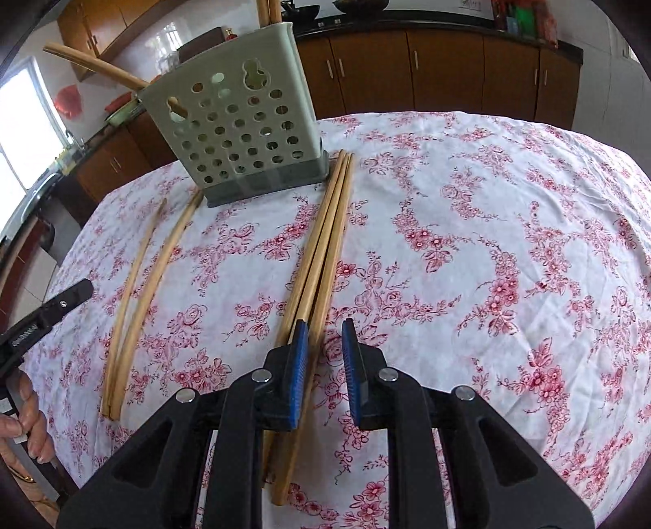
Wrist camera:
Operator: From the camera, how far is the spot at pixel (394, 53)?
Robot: Roughly 88.4 centimetres
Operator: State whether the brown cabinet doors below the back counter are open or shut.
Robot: Shut
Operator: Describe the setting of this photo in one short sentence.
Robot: A table in a kitchen with wooden cabinets and dark countertops.
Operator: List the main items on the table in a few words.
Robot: Wooden chopsticks, a perforated utensil holder, a floral tablecloth
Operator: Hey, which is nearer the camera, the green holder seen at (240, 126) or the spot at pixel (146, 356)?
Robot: The spot at pixel (146, 356)
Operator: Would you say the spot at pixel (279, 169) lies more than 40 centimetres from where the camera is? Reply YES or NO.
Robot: NO
